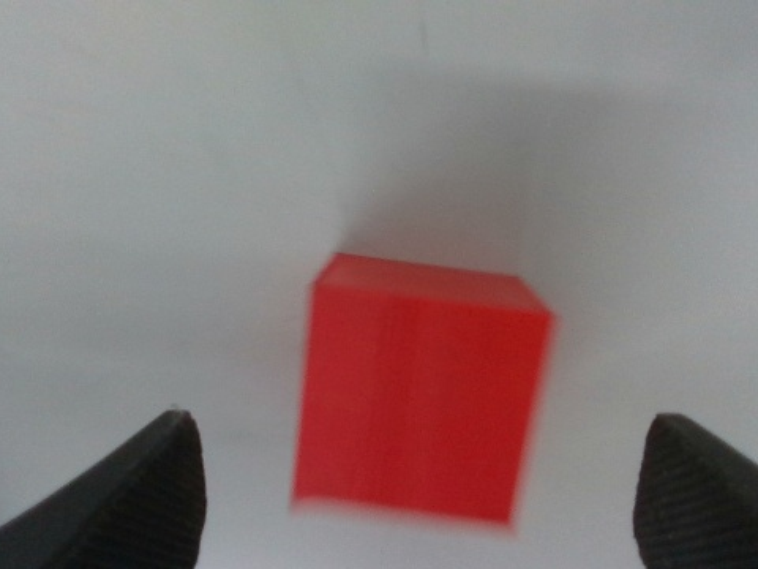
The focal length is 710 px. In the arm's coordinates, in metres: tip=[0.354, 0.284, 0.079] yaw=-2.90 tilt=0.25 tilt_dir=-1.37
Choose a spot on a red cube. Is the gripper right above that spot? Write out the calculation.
Red cube: at (430, 332)
Spot straight below the gripper: (406, 436)
Offset right in the image ≈ 0.005 m
Offset up in the image ≈ 0.021 m
Image right, in the arm's axes = (cos(yaw), sin(yaw)) = (cos(-2.90), sin(-2.90)) = (-0.971, -0.239)
Image up, in the arm's axes = (-sin(yaw), cos(yaw)) = (0.239, -0.971)
Move = offset right × image right + offset up × image up = 0.005 × (-0.971, -0.239) + 0.021 × (0.239, -0.971) = (0.000, -0.022) m
Target = tip + move = (0.354, 0.284) + (0.000, -0.022) = (0.354, 0.262) m
Length of the move = √(0.000² + (-0.022)²) = 0.022 m
Lined up (within 0.02 m)? 0.022 ≥ 0.02, so no
